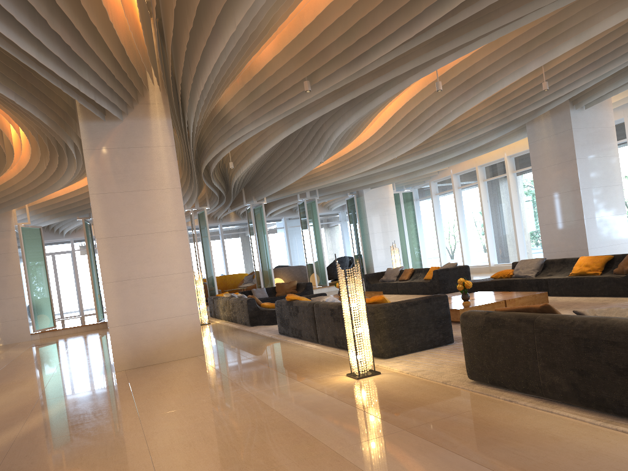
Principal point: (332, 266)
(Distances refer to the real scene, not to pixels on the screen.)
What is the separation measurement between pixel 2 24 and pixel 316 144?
24.6ft

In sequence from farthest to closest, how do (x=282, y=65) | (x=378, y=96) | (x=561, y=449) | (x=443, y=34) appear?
(x=378, y=96) → (x=282, y=65) → (x=443, y=34) → (x=561, y=449)

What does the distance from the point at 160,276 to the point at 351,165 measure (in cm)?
873

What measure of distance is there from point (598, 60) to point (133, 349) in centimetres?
838

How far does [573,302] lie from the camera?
26.6 ft

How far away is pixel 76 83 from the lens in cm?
627

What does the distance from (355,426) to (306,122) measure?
6.67 meters

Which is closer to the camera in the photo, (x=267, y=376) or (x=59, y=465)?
(x=59, y=465)

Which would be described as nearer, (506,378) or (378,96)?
(506,378)

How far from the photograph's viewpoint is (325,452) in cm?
328

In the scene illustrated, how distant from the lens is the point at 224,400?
16.4 feet

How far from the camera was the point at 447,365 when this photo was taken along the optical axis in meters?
5.11

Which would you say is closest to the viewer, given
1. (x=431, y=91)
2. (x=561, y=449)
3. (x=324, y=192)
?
(x=561, y=449)

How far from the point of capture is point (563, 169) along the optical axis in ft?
37.7

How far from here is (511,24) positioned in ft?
20.9

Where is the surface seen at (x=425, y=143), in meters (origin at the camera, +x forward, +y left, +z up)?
(14.06, -2.39, 3.18)

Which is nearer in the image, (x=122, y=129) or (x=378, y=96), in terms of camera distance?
(x=122, y=129)

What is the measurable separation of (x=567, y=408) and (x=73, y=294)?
2321 cm

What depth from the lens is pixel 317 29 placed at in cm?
654

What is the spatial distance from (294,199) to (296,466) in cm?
1834

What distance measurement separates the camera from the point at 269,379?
18.5ft

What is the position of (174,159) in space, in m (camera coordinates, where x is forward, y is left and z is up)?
(8.02, 2.34, 1.59)

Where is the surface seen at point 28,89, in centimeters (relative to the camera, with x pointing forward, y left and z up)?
(660, 369, 215)
